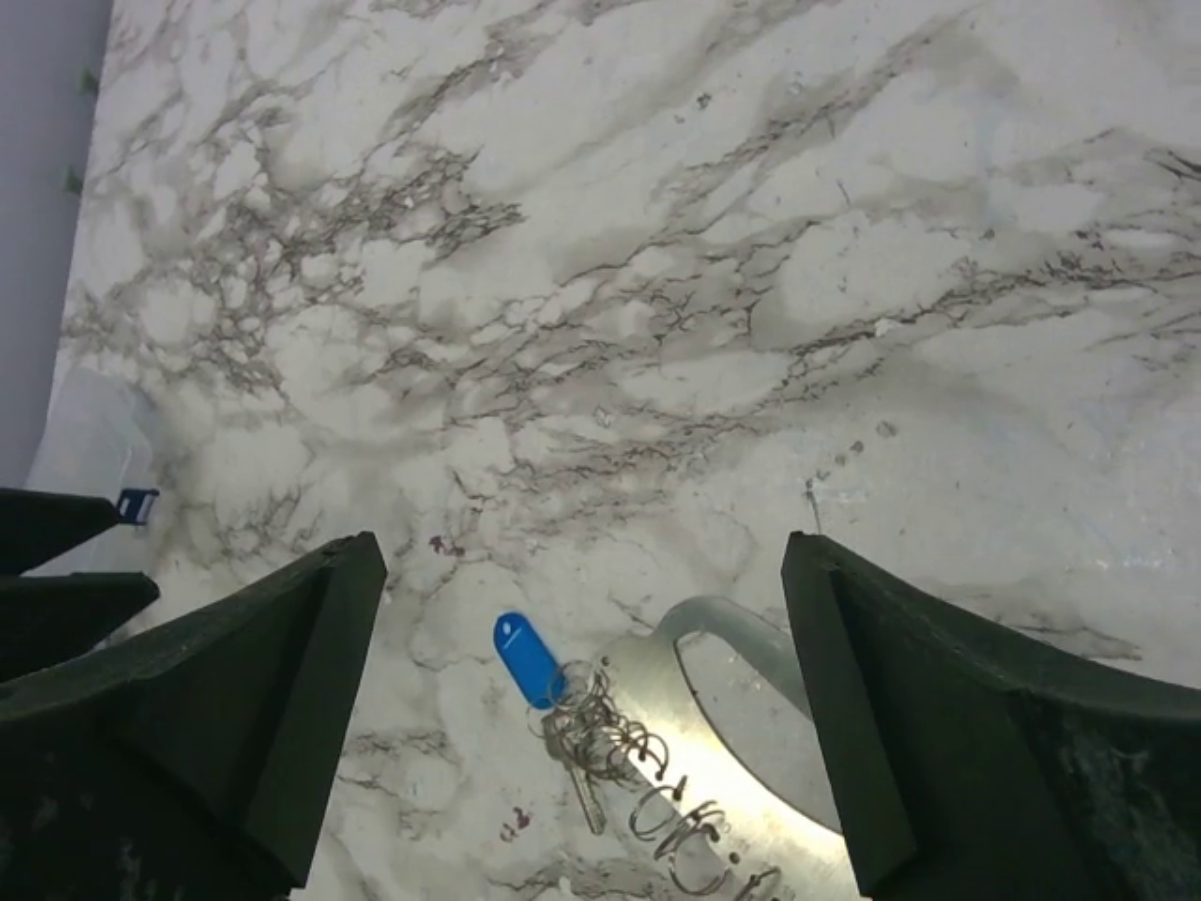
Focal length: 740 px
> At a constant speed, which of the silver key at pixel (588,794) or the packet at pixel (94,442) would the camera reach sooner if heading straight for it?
the silver key
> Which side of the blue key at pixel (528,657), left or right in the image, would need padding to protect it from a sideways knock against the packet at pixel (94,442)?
left
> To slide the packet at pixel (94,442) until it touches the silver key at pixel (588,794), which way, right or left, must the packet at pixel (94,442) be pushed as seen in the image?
right
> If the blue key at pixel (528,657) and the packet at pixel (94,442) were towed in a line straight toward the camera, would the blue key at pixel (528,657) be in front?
yes
